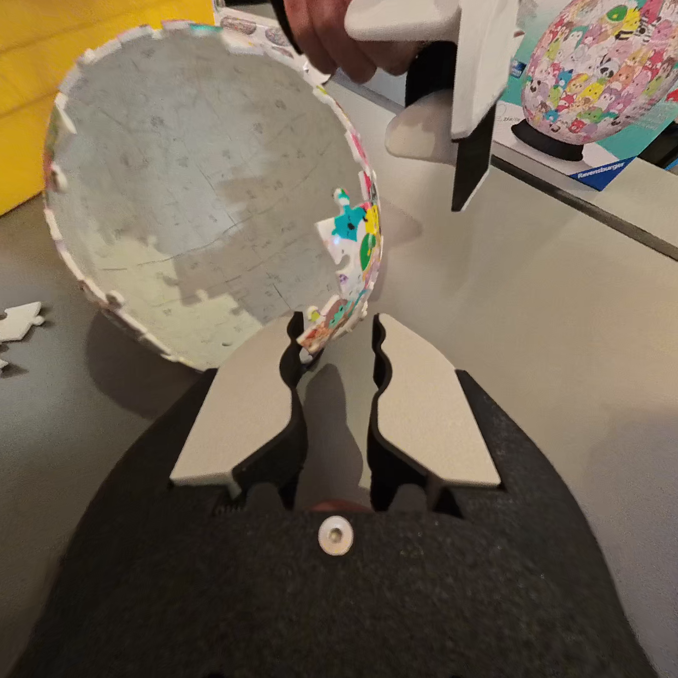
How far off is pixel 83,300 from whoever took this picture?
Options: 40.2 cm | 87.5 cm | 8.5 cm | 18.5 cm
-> 18.5 cm
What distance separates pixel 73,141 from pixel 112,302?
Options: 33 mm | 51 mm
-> 51 mm
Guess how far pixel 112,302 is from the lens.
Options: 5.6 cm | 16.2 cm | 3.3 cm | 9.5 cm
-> 9.5 cm
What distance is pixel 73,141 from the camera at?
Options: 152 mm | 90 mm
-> 90 mm
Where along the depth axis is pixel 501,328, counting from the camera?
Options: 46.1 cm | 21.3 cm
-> 21.3 cm
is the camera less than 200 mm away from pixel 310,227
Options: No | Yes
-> Yes
